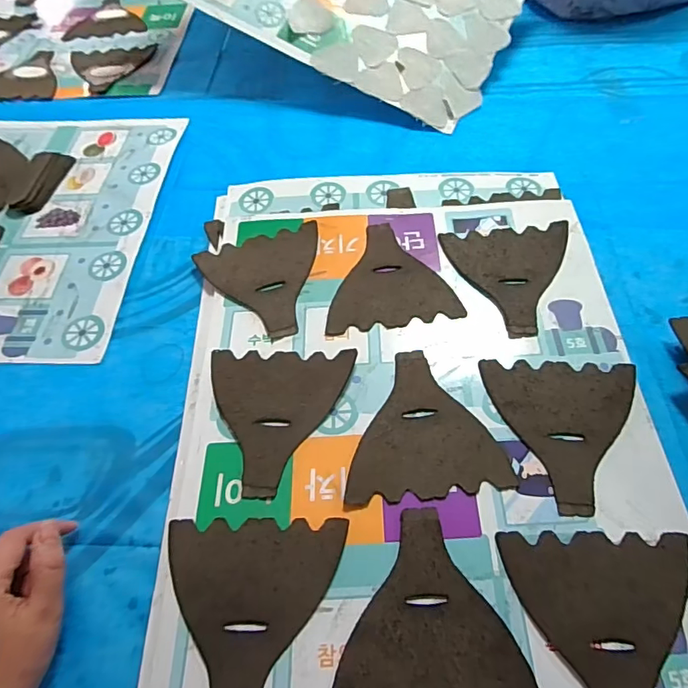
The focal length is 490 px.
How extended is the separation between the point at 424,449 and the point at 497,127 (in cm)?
45.0

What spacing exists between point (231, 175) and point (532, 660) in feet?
1.877

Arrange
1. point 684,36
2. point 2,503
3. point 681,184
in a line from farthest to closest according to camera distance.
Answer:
point 684,36, point 681,184, point 2,503

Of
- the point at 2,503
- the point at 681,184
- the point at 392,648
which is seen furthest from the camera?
the point at 681,184

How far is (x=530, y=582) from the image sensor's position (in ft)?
1.084

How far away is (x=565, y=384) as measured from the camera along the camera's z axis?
411mm

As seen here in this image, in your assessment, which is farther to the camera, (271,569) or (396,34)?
(396,34)

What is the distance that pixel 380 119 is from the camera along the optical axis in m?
0.636

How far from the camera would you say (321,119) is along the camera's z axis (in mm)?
650

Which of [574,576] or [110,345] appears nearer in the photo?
[574,576]

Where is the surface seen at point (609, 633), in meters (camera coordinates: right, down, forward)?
(0.178, 0.194, 0.311)

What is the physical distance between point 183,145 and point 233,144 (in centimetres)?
6.3

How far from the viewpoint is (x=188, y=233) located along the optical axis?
1.844 feet

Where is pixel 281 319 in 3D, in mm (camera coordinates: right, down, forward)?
(-58, -23, 478)

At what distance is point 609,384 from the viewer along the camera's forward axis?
0.407 meters

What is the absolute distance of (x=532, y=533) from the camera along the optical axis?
349 mm

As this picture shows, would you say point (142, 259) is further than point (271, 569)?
Yes

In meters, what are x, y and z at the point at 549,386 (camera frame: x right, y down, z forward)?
(0.180, 0.037, 0.412)

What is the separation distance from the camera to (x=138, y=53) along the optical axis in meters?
0.784

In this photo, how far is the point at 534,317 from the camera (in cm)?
44.7

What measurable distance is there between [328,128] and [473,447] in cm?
46.1

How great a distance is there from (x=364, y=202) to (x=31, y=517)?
42.8 cm

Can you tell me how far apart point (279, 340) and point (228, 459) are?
0.120m
